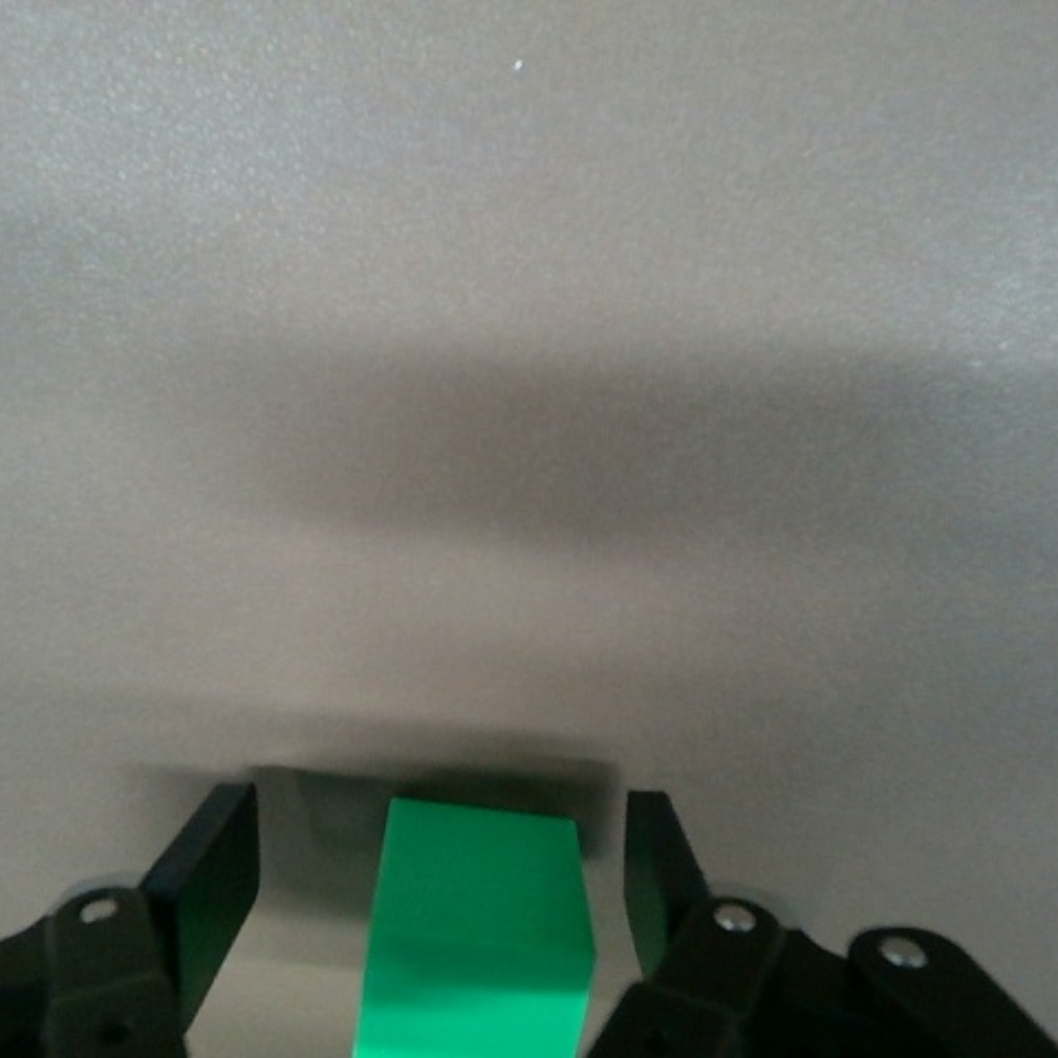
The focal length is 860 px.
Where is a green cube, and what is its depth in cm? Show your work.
Position in the image: (477, 926)
Opposite edges: (368, 925), (594, 954)
Size in pixels = sqrt((594 - 368)^2 + (954 - 925)^2) = 228 px
Actual size: about 3.3 cm
Depth = focal length * actual size / size in pixels = 860 * 3.3 / 228 = 12.4 cm
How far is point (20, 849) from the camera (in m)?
0.15
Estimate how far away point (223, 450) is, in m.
0.13
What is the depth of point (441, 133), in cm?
12.1
